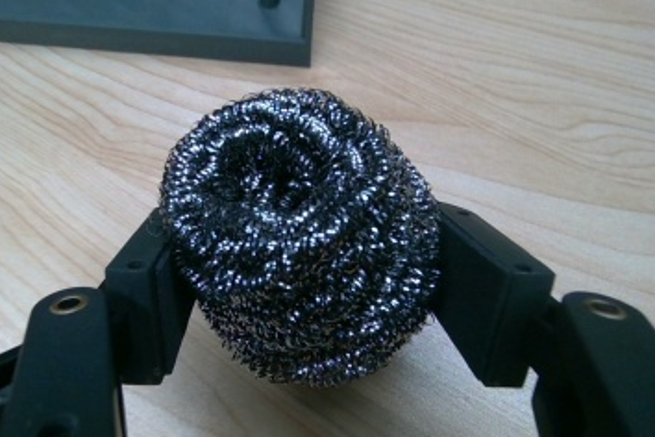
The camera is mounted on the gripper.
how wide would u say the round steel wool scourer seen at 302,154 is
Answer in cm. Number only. 4.7
